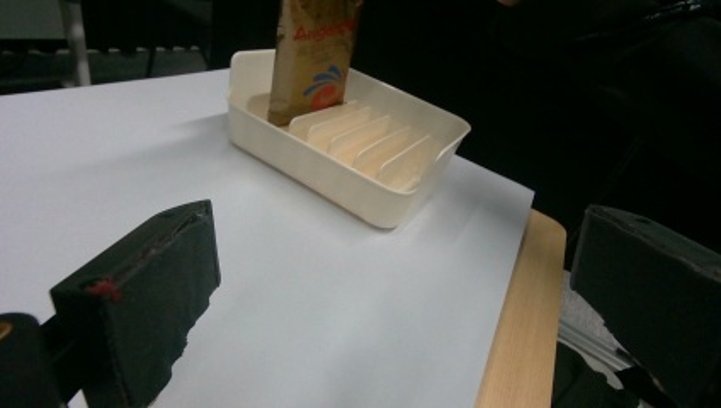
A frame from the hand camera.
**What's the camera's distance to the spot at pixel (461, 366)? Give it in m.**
0.251 m

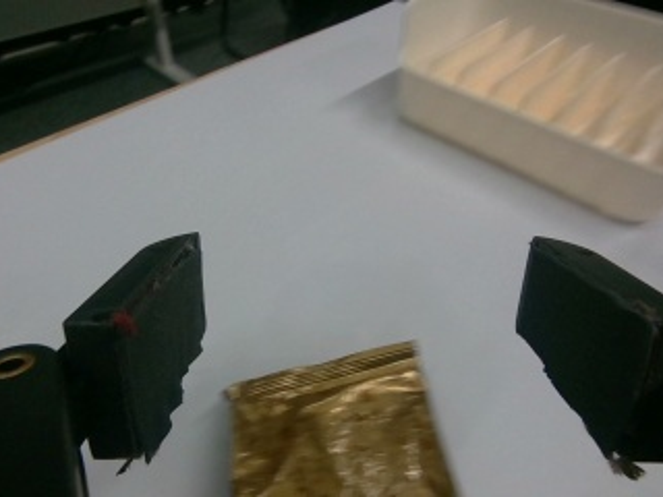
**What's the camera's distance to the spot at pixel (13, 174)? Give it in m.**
0.313 m

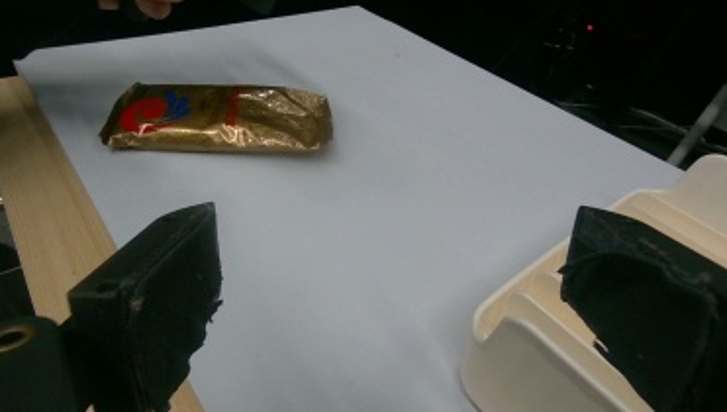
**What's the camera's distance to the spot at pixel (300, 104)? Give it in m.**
0.400 m

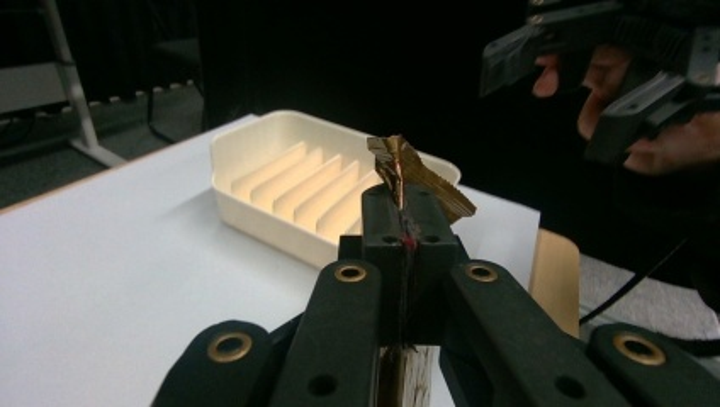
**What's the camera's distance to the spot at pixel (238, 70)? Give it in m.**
1.392 m

